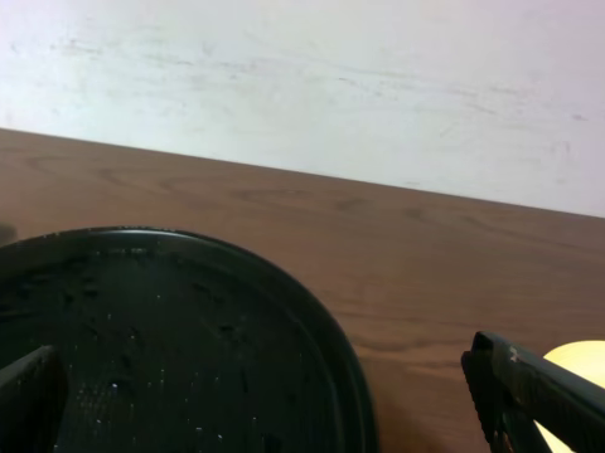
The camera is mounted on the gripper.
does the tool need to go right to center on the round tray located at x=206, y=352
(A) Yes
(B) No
B
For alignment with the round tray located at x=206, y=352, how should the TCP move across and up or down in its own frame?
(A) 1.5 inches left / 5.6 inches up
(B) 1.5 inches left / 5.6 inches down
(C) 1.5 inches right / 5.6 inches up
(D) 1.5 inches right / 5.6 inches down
B
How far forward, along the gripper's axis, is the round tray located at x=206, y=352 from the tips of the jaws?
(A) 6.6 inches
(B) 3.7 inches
A
